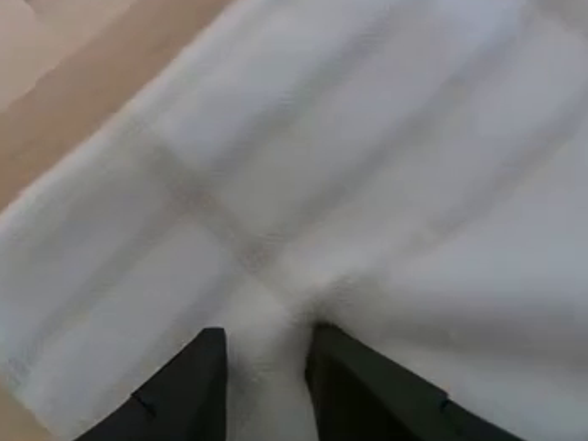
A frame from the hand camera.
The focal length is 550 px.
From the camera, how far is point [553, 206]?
Close to 11.9 centimeters.
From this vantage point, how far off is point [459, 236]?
Around 11.8 centimeters.
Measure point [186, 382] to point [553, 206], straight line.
~8.3 centimeters
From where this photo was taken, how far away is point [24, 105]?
It's roughly 14.3 centimeters from the lens.
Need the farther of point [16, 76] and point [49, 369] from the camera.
My answer is point [16, 76].
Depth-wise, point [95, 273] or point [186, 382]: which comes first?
Looks like point [186, 382].
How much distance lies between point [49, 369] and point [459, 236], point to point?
About 9.2 centimeters.
